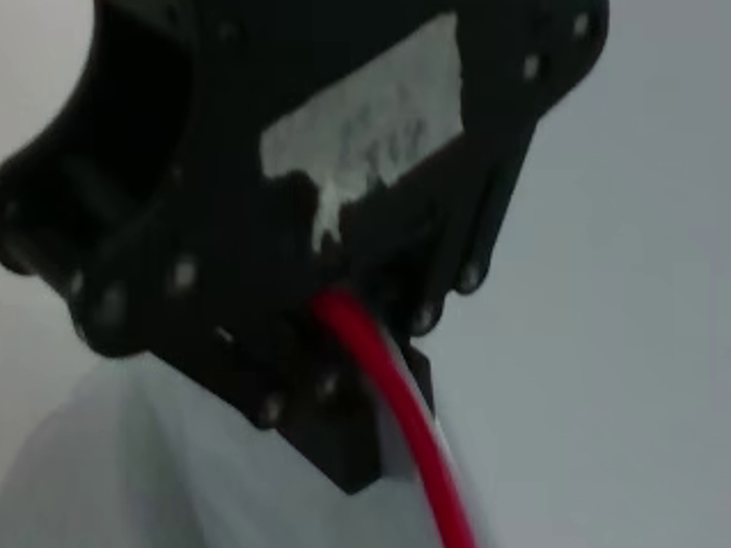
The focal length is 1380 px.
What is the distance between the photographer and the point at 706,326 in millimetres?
416

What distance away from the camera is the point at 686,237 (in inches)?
16.73

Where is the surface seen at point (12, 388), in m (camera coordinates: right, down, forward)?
(-0.089, 0.029, 0.347)

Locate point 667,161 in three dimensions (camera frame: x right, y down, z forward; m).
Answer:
(0.093, -0.035, 0.433)

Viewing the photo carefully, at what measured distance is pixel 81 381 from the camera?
356 millimetres

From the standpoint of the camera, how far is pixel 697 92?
43.3 cm

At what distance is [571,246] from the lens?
0.441 metres

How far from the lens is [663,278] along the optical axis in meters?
0.425

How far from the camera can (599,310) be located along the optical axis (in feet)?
1.419

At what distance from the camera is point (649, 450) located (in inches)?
16.39

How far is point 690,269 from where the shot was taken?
1.385 ft

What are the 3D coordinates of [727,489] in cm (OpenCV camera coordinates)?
(10.2, 6.1, 40.4)
